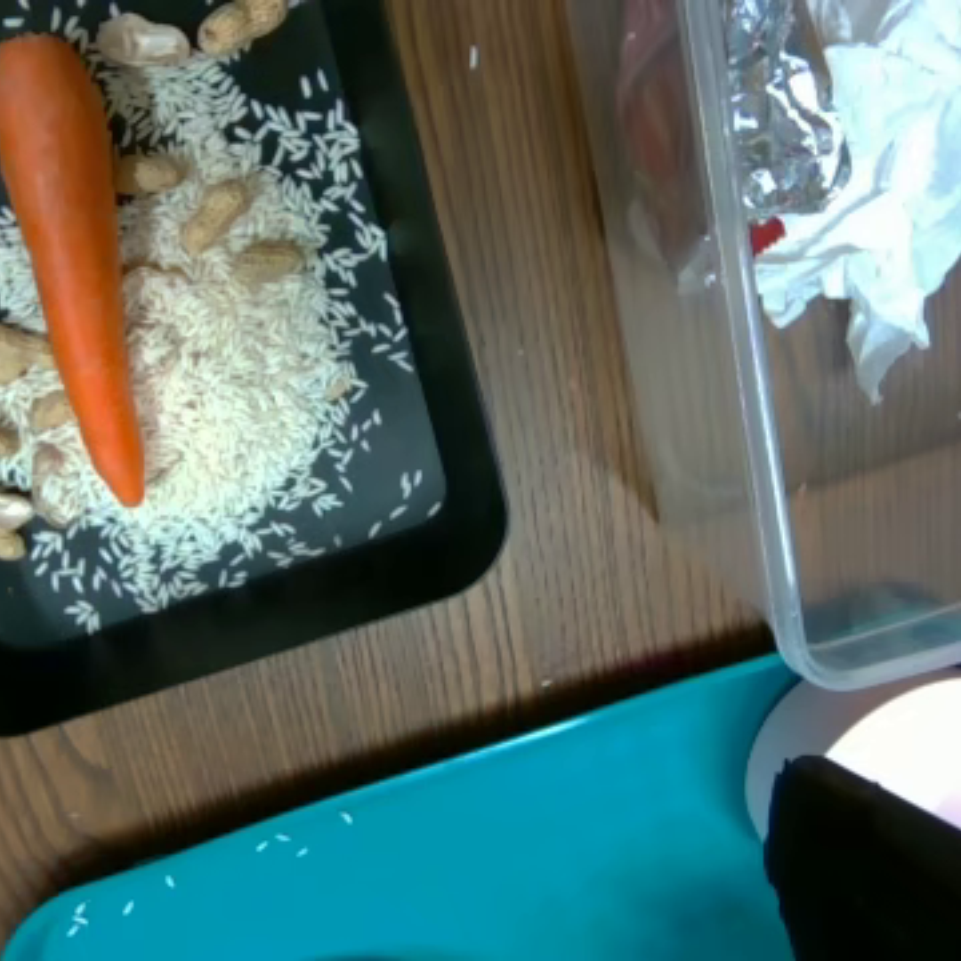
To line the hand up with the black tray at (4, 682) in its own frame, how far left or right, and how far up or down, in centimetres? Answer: left: 11.8 cm and down: 11.4 cm
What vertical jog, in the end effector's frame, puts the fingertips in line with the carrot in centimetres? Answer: up: 6.2 cm
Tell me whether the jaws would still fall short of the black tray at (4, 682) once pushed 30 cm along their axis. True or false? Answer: false
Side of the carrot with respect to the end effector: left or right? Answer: left
